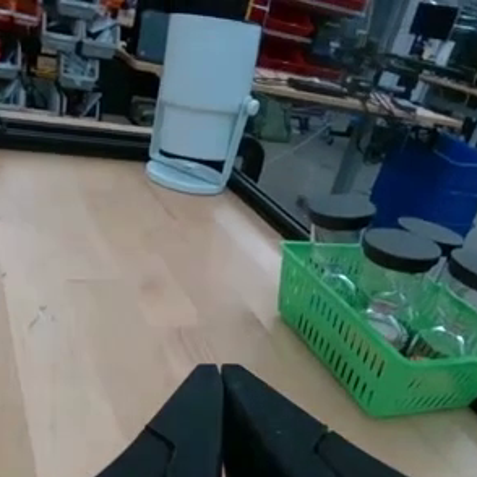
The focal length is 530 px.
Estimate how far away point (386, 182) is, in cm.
296.8
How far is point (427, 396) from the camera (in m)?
0.331
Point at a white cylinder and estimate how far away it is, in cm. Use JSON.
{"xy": [213, 42], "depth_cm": 55.7}
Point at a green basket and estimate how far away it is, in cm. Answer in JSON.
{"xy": [399, 386], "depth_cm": 31.4}
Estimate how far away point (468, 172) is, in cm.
264.7
